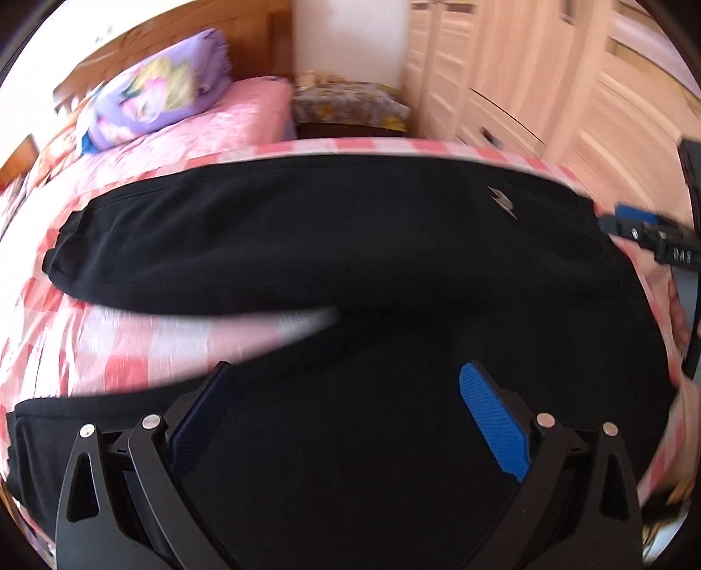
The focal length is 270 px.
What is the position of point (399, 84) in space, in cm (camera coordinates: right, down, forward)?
(30.2, -122.6, 126.9)

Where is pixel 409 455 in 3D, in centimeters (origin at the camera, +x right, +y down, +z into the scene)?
(3.8, 10.6, 14.4)

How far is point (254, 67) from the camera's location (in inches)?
37.90

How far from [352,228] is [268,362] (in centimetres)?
13.2

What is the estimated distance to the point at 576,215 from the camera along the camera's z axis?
0.871ft

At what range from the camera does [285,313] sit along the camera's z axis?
19.1 cm

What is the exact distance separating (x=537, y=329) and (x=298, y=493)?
204 mm

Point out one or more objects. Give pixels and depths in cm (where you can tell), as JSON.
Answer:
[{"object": "small silver logo", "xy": [502, 202], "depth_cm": 26.7}, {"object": "pink checked sheet", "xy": [109, 346]}]

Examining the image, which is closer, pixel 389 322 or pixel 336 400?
pixel 336 400

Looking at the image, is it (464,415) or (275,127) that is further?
(275,127)

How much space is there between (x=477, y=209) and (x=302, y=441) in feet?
0.88

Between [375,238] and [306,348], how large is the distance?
109 mm

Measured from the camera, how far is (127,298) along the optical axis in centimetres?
19.5

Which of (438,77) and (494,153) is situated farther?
(438,77)

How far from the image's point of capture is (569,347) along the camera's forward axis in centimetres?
16.7

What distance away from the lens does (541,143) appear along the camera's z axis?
455 mm

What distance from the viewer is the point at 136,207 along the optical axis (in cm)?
26.3

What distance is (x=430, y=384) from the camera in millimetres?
168
